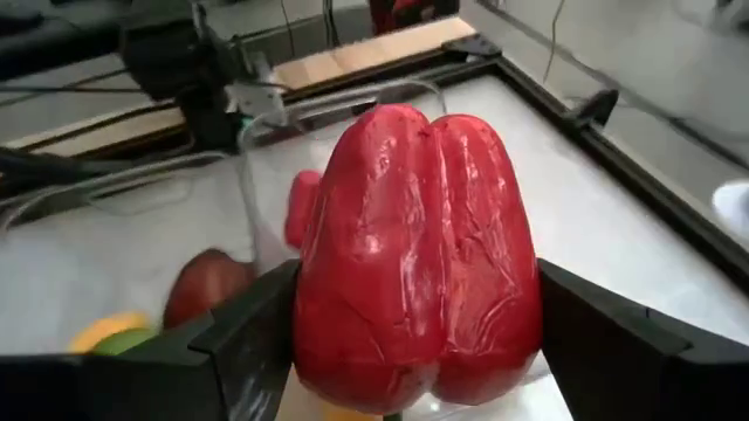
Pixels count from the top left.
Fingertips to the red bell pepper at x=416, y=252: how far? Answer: Around 2.7 cm, I'd say.
